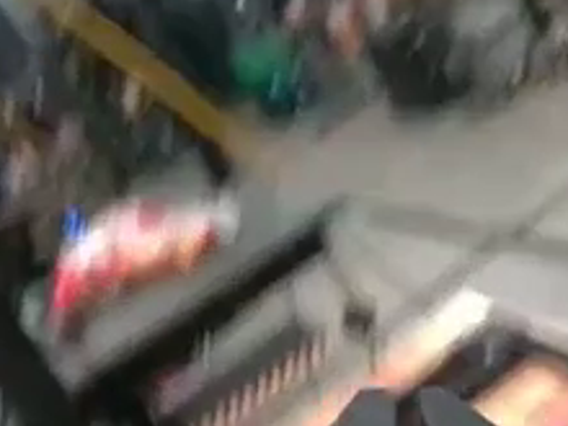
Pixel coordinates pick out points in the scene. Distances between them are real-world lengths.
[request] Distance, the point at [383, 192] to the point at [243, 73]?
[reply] 1.80 m
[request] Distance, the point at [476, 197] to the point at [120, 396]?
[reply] 2.96 m
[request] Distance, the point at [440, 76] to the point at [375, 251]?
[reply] 2.05 m
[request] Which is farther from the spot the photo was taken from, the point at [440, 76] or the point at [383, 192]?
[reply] The point at [440, 76]
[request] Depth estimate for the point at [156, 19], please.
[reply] 5.59 m
